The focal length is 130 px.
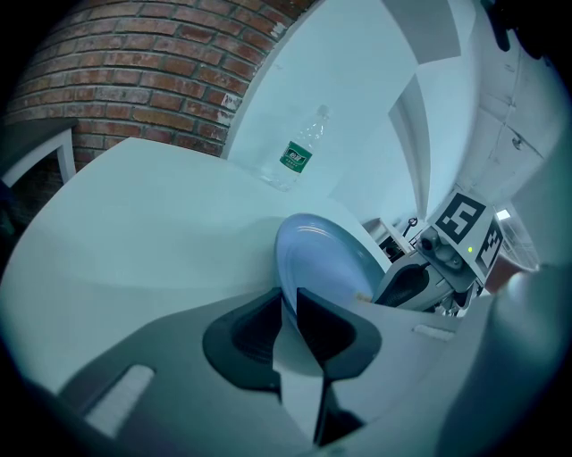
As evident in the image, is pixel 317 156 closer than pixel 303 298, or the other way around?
pixel 303 298

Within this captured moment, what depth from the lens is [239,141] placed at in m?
0.30

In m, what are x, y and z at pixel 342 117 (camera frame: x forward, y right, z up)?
(0.327, 0.167, 0.321)

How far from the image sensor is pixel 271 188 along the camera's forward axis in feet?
1.07

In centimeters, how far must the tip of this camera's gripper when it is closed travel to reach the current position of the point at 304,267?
6.2

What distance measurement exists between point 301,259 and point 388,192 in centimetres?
141.1

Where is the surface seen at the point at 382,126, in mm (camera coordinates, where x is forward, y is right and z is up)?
(586, 560, 572)

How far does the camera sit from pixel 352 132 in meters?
0.38

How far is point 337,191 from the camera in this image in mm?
870

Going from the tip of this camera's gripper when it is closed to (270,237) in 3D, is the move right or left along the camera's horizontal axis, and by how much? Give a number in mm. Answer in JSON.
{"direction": "left", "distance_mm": 33}

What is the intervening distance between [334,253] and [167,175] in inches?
12.40

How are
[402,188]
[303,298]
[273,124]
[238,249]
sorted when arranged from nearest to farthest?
[303,298] → [238,249] → [273,124] → [402,188]

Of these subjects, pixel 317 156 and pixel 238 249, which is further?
pixel 317 156

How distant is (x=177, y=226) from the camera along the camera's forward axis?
0.13m

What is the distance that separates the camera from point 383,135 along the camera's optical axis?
2.087 feet

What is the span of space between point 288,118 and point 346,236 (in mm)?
321

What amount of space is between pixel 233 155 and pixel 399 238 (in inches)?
65.13

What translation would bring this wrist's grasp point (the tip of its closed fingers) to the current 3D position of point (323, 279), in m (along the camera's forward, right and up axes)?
(0.063, 0.041, -0.023)

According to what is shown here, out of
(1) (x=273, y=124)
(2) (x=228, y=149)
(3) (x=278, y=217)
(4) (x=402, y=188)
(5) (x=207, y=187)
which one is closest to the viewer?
(5) (x=207, y=187)

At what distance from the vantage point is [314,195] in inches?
18.42

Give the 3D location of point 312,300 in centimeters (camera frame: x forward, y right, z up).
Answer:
(8.0, 1.6, -5.0)

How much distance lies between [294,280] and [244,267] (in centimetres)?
5.9

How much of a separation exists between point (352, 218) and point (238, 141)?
508mm

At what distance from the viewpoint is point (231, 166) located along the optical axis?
304mm

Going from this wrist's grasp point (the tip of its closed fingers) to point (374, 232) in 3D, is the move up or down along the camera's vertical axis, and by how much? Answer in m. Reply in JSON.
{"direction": "down", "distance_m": 0.076}

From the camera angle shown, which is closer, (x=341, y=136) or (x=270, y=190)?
(x=270, y=190)

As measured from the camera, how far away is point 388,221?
1713 millimetres
